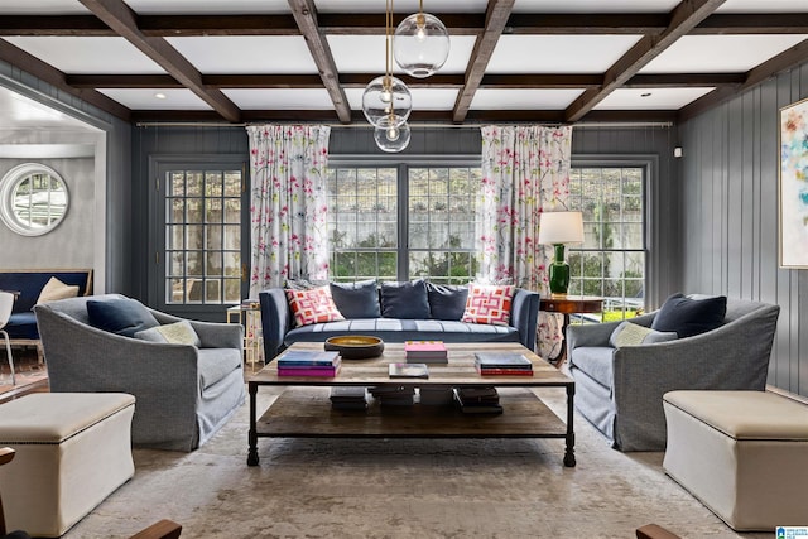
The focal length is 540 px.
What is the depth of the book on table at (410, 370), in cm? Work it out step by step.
Edges: (388, 370), (428, 371)
Actual span ≈ 20.7 cm
Span in pixels = √((428 - 388)² + (371 - 370)²) = 40 px
Distance from the camera = focal length × actual span / span in pixels = 540 × 20.7 / 40 = 279.4 cm
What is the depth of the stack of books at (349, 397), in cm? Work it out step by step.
Edges: (329, 399), (367, 399)
Actual span ≈ 21.3 cm
Span in pixels = 367 - 329 = 38 px
Distance from the camera = focal length × actual span / span in pixels = 540 × 21.3 / 38 = 302.7 cm
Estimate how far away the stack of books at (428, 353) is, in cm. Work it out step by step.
Edges: (405, 352), (447, 352)
Actual span ≈ 23.9 cm
Span in pixels = 447 - 405 = 42 px
Distance from the camera = focal length × actual span / span in pixels = 540 × 23.9 / 42 = 307.3 cm
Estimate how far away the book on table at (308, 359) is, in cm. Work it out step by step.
Edges: (278, 358), (340, 358)
Actual span ≈ 32.0 cm
Span in pixels = 340 - 278 = 62 px
Distance from the camera = focal length × actual span / span in pixels = 540 × 32.0 / 62 = 278.7 cm
